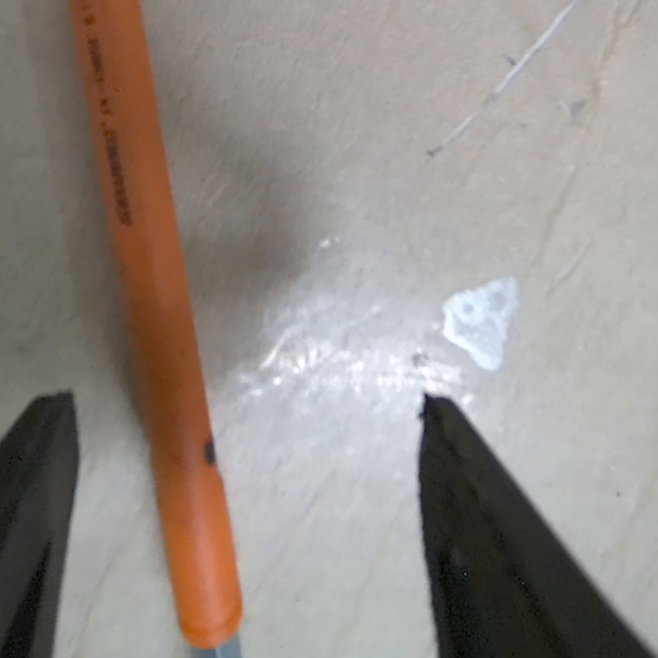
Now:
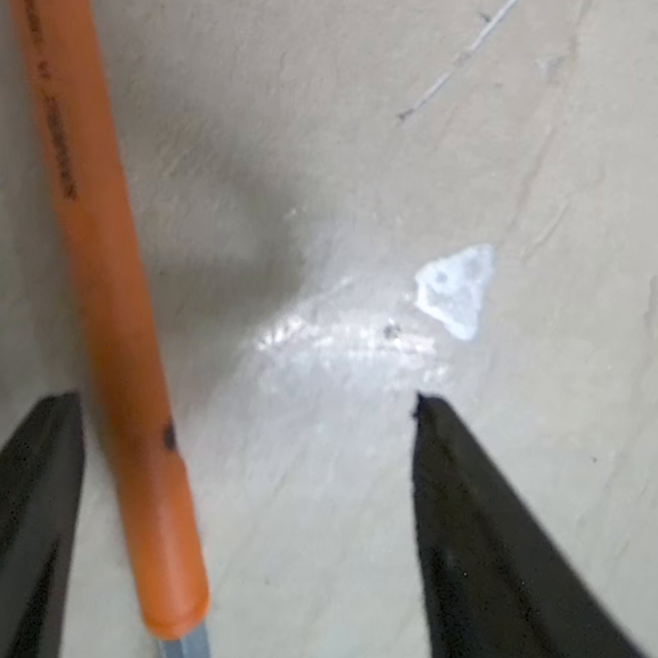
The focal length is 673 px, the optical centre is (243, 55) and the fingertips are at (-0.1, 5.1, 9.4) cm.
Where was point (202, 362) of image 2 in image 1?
[240, 382]
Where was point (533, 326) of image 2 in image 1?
[557, 358]
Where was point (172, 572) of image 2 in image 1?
[209, 583]
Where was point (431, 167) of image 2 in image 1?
[458, 203]
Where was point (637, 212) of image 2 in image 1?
out of view
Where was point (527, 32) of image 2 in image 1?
[551, 75]
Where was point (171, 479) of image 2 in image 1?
[210, 492]
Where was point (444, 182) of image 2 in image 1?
[470, 217]
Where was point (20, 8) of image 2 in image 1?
[85, 49]
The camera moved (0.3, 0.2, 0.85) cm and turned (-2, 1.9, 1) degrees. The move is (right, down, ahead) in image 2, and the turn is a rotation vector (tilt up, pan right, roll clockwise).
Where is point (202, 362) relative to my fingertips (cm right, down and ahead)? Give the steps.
Same point in image 1: (240, 382)
Lens distortion: small
Corrected for the turn = (240, 382) rotated by (2, -1.9, -1) degrees = (223, 354)
Parallax in x = 223 - 202 = 21 px
Pixels from centre = 223 - 243 = -20 px
Depth = (focal length * move right - pixels from centre * move ahead) / parallax = (673 * 0.3 - (-20) * 0.85) / 21 = (201.9 - (-17)) / 21 = 218.9 / 21 = 10.4 cm
Right of the camera: about -0.6 cm
Down from the camera: about 4.5 cm
From the fingertips = (right, down, depth) - fingertips = (-0.6, 4.5, 10.4) - (-0.1, 5.1, 9.4) = (-0.5, -0.6, 1.0) cm
Is that point where the fingertips would close? maybe
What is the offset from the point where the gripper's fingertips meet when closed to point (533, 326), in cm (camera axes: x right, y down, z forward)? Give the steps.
Same point in image 1: (557, 358)
Lens distortion: small
Corrected for the turn = (557, 358) rotated by (2, -1.9, -1) degrees = (531, 321)
Parallax in y = 321 - 326 = -5 px, too small to triangulate
Depth by eye: about 12.9 cm
Right of the camera: about 5.6 cm
Down from the camera: about 4.9 cm
From the fingertips = (right, down, depth) - fingertips = (5.6, 4.9, 12.9) - (-0.1, 5.1, 9.4) = (5.7, -0.2, 3.5) cm
Is that point where the fingertips would close? no
